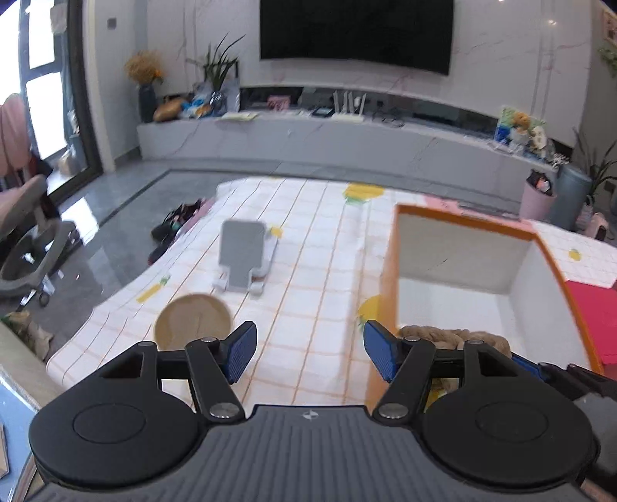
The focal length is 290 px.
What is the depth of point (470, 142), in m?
1.42
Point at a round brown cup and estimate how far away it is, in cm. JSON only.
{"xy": [193, 324], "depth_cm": 24.5}
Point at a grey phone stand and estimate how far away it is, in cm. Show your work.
Position in the image: (243, 255)
Edge pixels: (240, 291), (250, 219)
Span in pixels = sqrt((250 - 240)^2 + (291 - 219)^2) = 73 px
Actual span ≈ 9.3 cm
Depth = focal length * actual span / span in pixels = 290 * 9.3 / 73 = 36.9 cm
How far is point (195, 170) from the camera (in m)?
1.70
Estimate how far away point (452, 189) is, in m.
1.55
